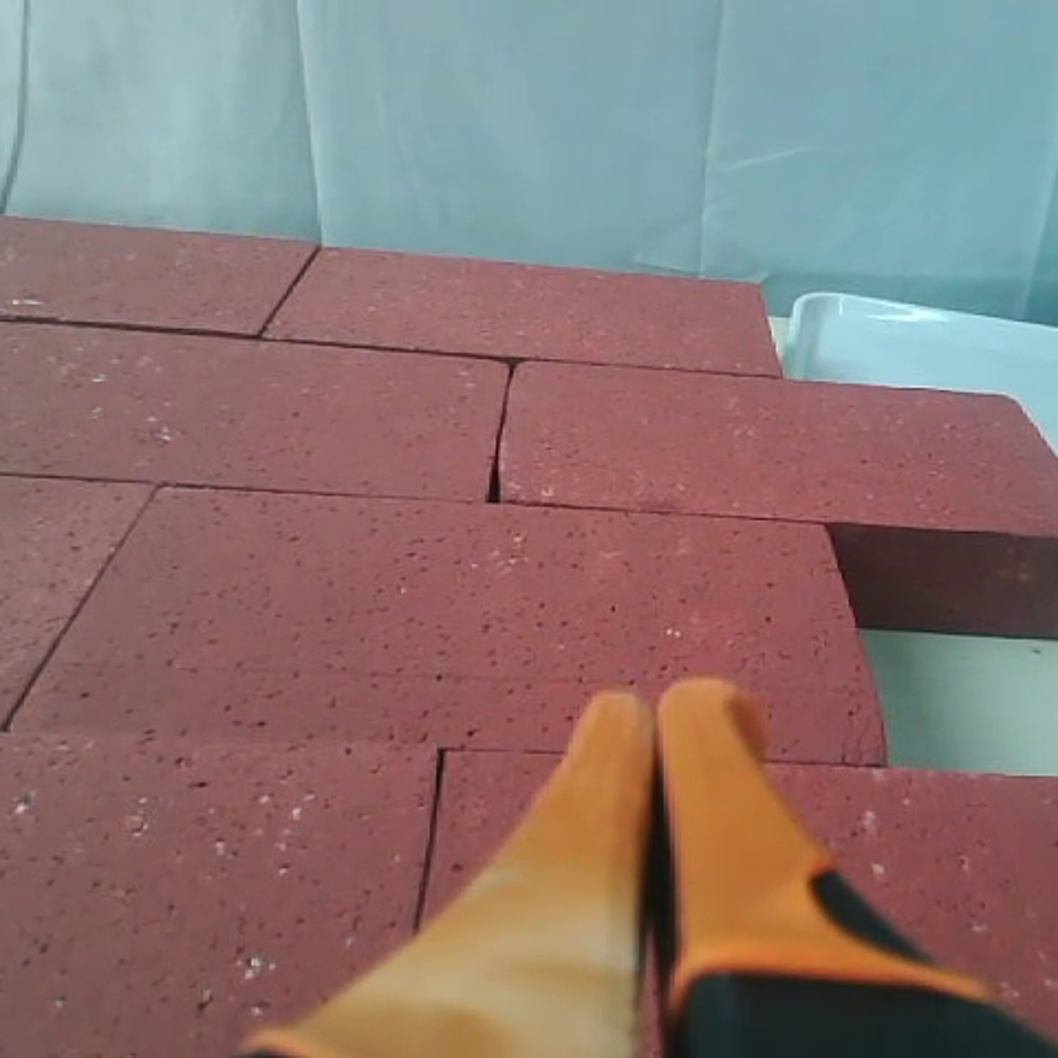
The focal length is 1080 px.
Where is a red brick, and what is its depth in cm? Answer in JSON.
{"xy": [505, 309], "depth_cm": 53.3}
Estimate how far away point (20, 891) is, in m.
0.239
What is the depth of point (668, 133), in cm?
66.1
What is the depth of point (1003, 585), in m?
0.419
